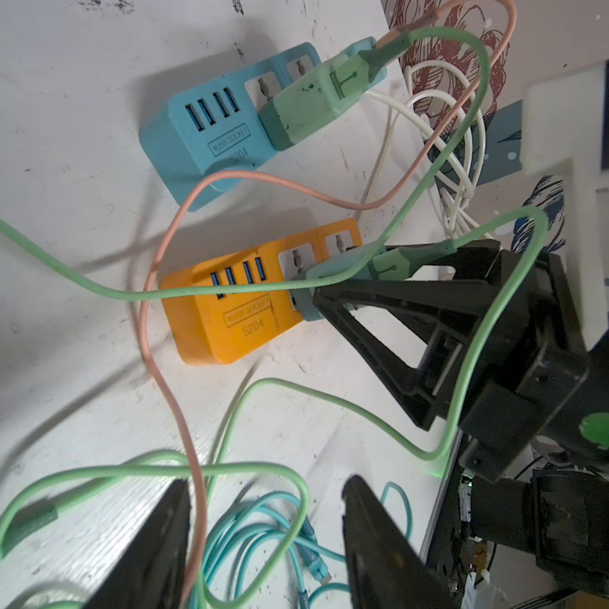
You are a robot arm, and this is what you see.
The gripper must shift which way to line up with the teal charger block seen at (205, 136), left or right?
left
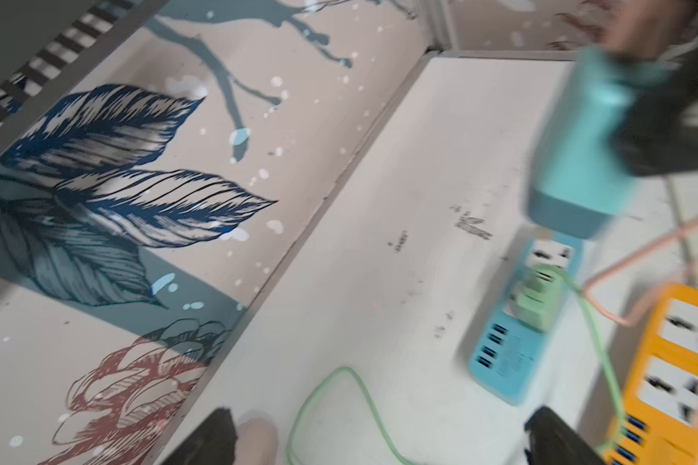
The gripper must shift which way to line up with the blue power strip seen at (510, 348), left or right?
right
